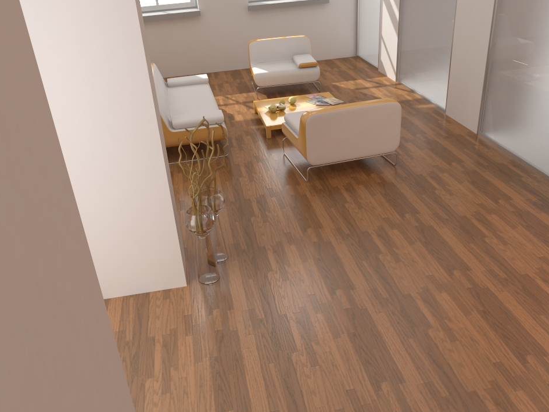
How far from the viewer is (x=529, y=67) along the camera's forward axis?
457cm

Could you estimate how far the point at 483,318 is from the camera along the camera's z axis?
3022mm

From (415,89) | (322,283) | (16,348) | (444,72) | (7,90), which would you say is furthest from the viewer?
(415,89)

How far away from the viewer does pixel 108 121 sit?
2.88 meters

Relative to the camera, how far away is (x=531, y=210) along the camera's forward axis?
408cm

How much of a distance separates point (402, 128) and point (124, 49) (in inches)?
151

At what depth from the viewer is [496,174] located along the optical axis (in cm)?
466

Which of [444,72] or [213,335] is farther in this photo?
[444,72]

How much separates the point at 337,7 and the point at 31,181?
875cm

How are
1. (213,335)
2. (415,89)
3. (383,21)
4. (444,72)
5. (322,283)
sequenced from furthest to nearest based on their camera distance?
1. (383,21)
2. (415,89)
3. (444,72)
4. (322,283)
5. (213,335)

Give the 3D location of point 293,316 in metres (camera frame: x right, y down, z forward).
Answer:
(0.12, 0.67, 3.14)

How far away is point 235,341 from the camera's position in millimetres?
2975

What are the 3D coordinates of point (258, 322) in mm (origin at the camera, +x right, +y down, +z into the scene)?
(-99, 707, 3108)

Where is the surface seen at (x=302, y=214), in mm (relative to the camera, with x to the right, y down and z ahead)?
(233, 72, 4239)

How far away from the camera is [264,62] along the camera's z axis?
7.53m

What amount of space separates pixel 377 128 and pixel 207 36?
478 cm

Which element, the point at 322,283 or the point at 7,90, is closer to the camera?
the point at 7,90

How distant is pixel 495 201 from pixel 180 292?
263 centimetres

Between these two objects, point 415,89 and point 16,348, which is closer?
point 16,348

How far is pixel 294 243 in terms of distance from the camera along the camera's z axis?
3.86 metres

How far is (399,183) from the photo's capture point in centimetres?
463

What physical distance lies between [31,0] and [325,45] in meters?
6.91

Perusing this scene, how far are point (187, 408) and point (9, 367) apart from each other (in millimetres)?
2269
